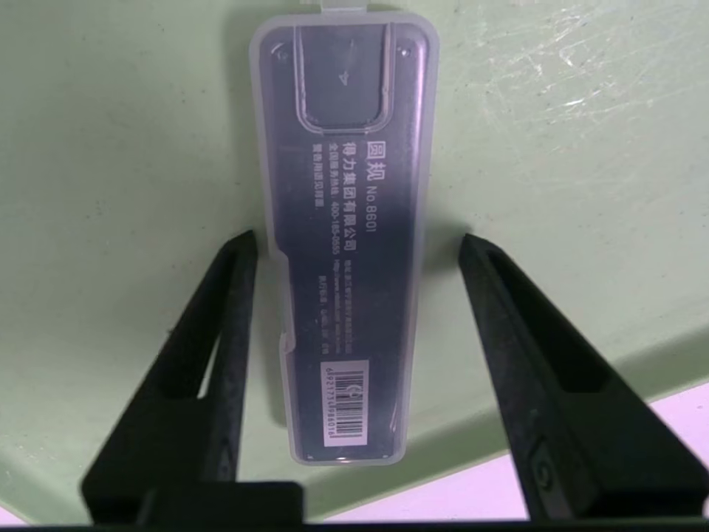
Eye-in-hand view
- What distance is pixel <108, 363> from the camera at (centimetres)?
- About 14.1 centimetres.
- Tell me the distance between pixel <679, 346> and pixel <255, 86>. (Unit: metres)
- 0.145 metres
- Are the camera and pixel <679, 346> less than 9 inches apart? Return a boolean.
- True
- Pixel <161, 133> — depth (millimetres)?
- I'd estimate 107 millimetres.
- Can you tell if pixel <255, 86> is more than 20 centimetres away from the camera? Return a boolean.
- False
